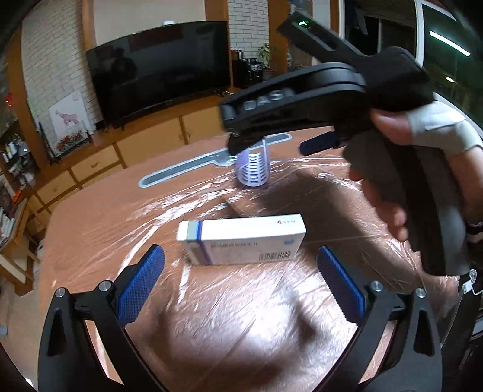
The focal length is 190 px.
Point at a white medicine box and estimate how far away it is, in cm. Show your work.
Pixel: (241, 241)
Endpoints: (180, 244), (304, 237)
Size in the image = sqrt((304 - 180)^2 + (244 - 237)^2) = 124 px
Physical size: about 9.1 cm
Distance from the camera = focal length * physical size / size in the image = 190 * 9.1 / 124 = 13.9 cm
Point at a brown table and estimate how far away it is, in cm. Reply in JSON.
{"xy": [91, 229], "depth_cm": 18.3}
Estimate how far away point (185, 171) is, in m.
0.252
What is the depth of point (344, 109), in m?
0.088
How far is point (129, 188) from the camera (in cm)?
23.4
